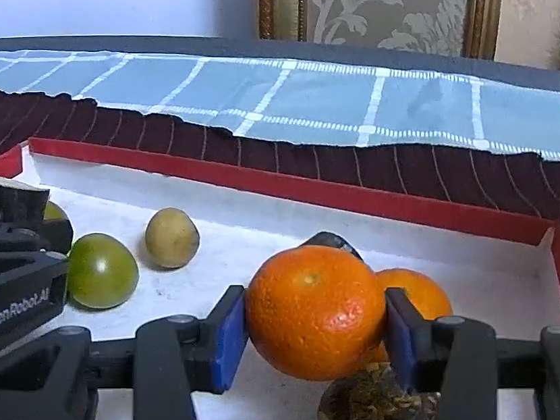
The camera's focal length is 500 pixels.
Question: would the yellow fruit at (x=171, y=238) be more than 2.3 inches across
Answer yes or no.
Answer: no

Question: Which object, the green fruit at (x=102, y=271) or the orange, has more distance to the camera?
Answer: My answer is the green fruit.

